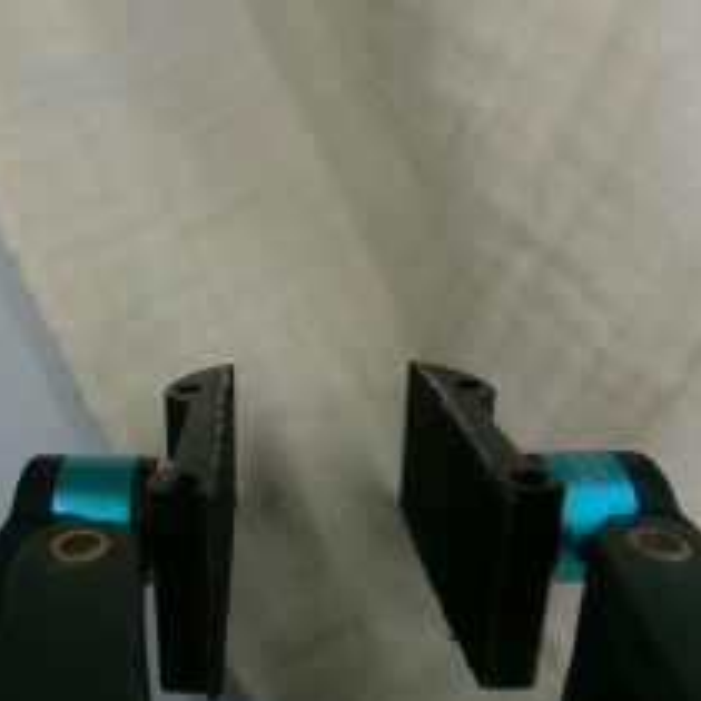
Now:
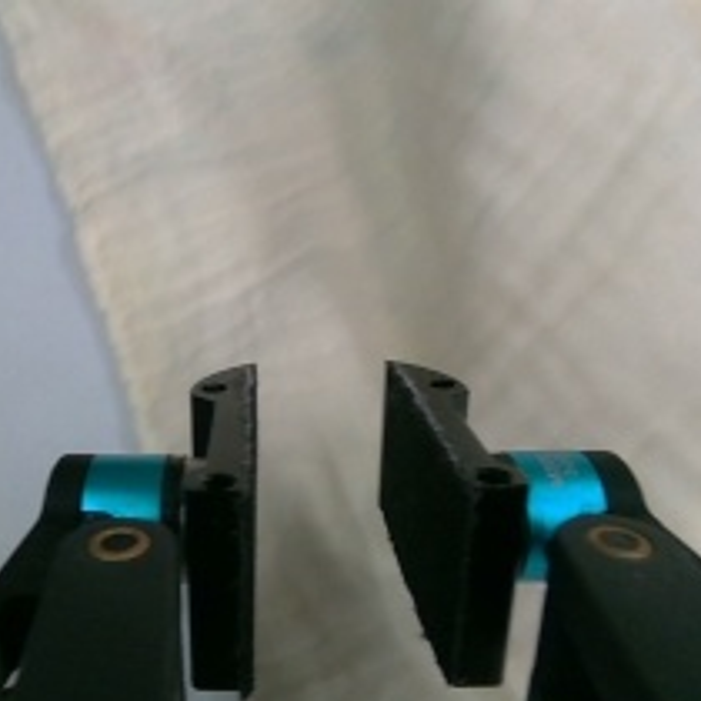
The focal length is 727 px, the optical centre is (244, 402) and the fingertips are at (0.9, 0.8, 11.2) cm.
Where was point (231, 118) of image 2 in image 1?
[144, 34]
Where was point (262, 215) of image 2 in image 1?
[193, 143]
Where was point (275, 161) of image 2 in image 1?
[200, 83]
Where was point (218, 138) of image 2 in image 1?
[131, 56]
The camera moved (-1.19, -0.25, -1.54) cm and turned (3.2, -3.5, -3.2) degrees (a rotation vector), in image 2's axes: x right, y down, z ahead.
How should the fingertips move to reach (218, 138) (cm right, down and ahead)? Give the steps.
In image 1: (131, 56)
Lens distortion: small
Corrected for the turn = (131, 56) rotated by (-3.2, 3.5, 3.2) degrees = (196, 102)
Parallax in y = 102 − 138 = -36 px
Pixels from centre = 102 − 402 = -300 px
Depth = (focal length × move down − pixels from centre × move ahead) ÷ parallax = (727 × (-0.25) − (-300) × (-1.54)) ÷ (-36) = (-181.75 − 462) ÷ (-36) = -643.75 ÷ (-36) = 17.9 cm
Right of the camera = (x − centre x) × depth ÷ focal length = (218 − 244) × 17.9 ÷ 727 = -0.6 cm
Down from the camera = (y − centre y) × depth ÷ focal length = (138 − 402) × 17.9 ÷ 727 = -6.5 cm
Offset = (right, down, depth) − fingertips = (-0.6, -6.5, 17.9) − (0.9, 0.8, 11.2) = (-1.5, -7.3, 6.7) cm
Between the fingers? no
